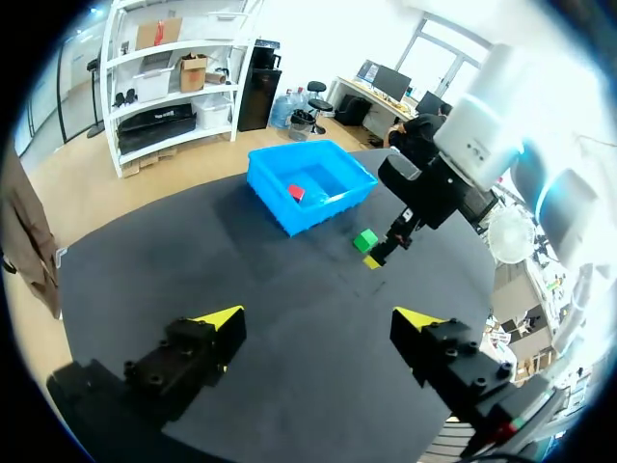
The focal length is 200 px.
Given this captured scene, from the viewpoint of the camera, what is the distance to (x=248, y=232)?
1.056 feet

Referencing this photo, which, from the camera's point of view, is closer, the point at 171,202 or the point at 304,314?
the point at 304,314

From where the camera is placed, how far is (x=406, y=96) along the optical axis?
91.72 inches

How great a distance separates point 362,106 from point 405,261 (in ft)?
9.516

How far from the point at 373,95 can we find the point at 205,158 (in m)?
1.941

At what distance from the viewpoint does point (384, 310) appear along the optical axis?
31.9 cm

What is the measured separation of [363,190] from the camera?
1.302 feet

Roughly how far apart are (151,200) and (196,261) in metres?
1.232

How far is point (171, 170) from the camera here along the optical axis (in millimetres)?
1196

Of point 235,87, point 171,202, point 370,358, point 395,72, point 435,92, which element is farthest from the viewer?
point 435,92

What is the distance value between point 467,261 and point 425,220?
0.448 metres

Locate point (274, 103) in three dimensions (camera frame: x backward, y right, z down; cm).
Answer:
(-180.4, -46.5, -141.4)

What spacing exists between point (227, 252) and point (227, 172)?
4.331 ft

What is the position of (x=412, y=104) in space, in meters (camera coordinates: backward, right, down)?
(-2.354, 1.425, -1.984)

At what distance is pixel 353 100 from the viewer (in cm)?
234.7

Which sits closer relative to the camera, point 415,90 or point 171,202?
point 171,202

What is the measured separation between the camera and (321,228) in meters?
0.382

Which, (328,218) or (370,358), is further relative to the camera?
(328,218)

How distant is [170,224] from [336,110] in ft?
9.789

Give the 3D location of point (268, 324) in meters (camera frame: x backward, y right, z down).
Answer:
(-0.249, -0.066, 0.119)

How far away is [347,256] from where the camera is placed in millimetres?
362

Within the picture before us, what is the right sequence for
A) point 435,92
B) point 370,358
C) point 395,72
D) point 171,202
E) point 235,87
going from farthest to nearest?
point 435,92, point 395,72, point 235,87, point 171,202, point 370,358

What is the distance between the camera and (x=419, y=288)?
0.376 m
